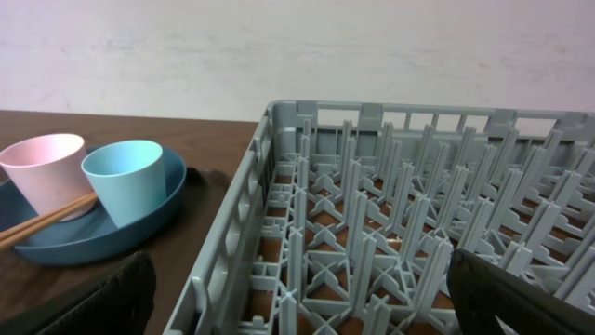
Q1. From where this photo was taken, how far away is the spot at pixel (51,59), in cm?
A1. About 60.5 centimetres

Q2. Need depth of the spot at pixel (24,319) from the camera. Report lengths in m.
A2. About 0.057 metres

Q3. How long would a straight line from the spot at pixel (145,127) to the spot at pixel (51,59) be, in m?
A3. About 0.237 metres

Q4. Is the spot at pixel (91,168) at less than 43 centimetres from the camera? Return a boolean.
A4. True

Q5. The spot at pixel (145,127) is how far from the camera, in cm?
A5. About 60.3 centimetres

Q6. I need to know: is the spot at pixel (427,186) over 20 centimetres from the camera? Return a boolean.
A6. True

